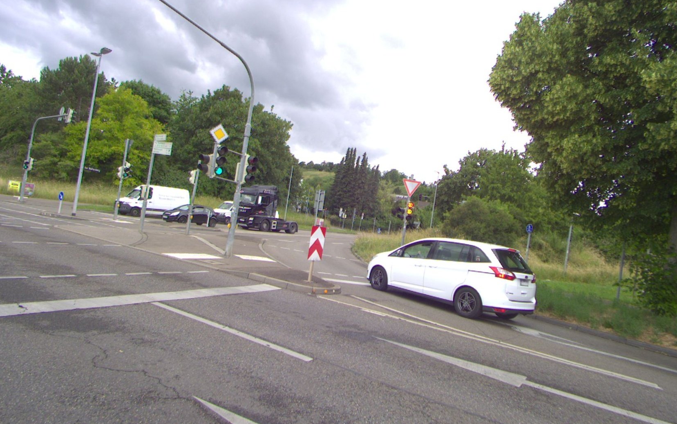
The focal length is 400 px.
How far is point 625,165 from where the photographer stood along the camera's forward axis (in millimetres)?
9463

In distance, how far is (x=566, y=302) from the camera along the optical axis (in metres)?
10.6

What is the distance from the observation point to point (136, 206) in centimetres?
3163

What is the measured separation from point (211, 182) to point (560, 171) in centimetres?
4928

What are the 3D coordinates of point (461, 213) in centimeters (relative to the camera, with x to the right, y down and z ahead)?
(834, 11, 2715)

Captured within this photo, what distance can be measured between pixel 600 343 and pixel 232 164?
5203 centimetres

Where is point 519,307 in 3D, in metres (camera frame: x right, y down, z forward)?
(3.75, 1.91, 8.30)

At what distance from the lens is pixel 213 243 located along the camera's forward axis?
1621cm

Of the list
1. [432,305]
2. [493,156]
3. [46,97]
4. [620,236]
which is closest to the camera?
[432,305]

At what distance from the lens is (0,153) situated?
54.2 m

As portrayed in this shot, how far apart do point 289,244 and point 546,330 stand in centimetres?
1578

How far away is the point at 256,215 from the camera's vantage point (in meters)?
32.8

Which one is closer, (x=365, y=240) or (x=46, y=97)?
(x=365, y=240)

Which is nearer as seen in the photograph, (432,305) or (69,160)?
(432,305)

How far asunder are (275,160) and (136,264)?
54155mm

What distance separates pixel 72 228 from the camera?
14481 millimetres

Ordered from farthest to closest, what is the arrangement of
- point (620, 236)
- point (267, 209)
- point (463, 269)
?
point (267, 209), point (620, 236), point (463, 269)

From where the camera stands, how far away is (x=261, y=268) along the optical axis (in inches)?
432

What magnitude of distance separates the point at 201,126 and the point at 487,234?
45.9 metres

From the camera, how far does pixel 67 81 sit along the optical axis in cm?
4819

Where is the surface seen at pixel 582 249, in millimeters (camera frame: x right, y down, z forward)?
(17705, 2604, 29094)

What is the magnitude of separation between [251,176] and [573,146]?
8724 mm
